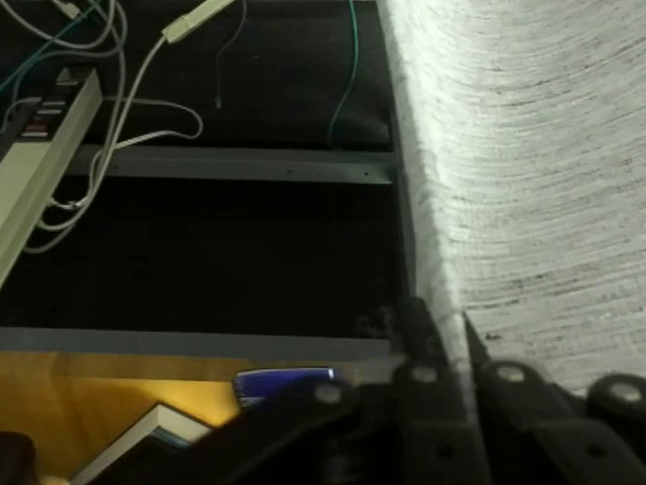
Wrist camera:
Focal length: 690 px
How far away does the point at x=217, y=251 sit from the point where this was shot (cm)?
138.7 cm
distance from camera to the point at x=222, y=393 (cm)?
94.5 cm
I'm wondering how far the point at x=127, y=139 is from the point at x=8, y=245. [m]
0.441 m
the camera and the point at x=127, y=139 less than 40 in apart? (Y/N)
N
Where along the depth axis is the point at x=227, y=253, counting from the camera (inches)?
54.4 in
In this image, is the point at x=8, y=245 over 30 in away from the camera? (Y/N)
Y
